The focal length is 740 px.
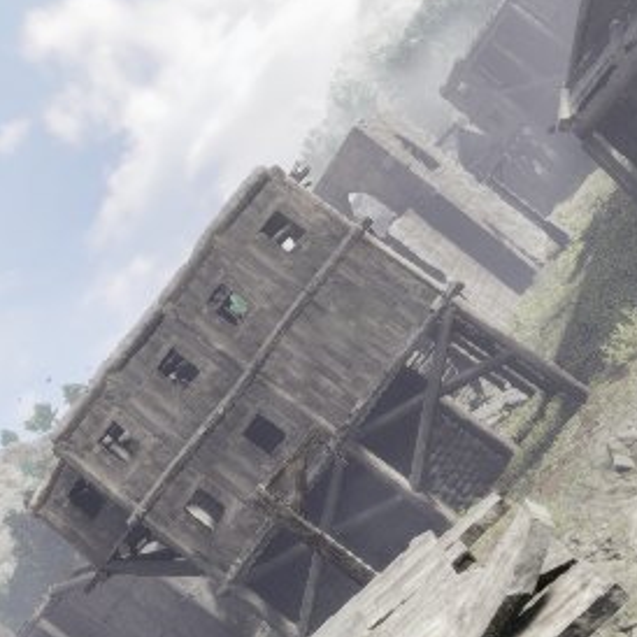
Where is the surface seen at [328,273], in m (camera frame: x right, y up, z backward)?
(0.33, 1.07, -19.30)

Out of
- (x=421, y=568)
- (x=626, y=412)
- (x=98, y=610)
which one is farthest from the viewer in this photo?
(x=98, y=610)

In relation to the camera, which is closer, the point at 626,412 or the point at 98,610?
the point at 626,412

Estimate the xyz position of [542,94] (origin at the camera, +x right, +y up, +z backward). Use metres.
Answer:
(14.98, 14.56, -50.09)

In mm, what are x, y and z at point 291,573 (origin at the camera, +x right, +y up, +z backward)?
(-718, -7273, -20533)

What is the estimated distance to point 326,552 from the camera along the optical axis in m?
11.0

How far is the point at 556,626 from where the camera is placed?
3.79 meters

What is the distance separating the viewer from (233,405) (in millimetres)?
19020

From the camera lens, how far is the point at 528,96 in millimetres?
50516

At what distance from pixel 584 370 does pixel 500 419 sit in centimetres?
434

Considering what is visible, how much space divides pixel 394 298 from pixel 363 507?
20.0ft

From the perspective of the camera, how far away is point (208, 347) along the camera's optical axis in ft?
63.2

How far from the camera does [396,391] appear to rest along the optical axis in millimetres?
21157

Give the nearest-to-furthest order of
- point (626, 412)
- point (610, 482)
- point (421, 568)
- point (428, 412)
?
point (421, 568), point (610, 482), point (626, 412), point (428, 412)

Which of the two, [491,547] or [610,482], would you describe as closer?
[610,482]

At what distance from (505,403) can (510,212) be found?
62.2 ft

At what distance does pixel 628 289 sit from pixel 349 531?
10.8 meters

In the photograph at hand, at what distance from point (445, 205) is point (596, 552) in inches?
1047

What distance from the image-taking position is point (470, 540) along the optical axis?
6716 millimetres

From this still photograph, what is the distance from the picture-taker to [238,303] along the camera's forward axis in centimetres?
3685

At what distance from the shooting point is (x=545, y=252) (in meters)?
38.6

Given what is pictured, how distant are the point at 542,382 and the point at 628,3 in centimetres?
1078
